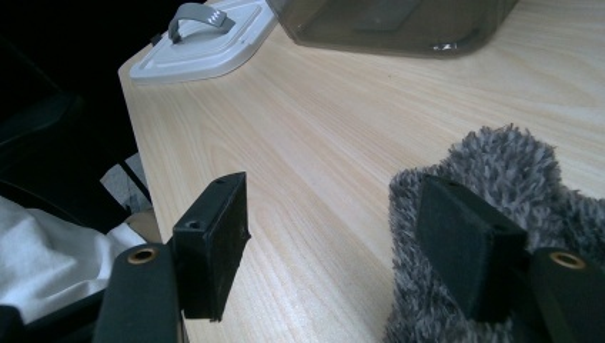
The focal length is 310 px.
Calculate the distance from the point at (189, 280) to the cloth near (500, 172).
11.5 centimetres

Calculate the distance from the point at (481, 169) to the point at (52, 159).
49.9 centimetres

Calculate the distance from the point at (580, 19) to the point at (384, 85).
11.8 centimetres

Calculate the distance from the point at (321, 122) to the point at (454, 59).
10.0 centimetres

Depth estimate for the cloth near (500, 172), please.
11.8 centimetres

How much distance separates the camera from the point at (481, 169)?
11.3 centimetres

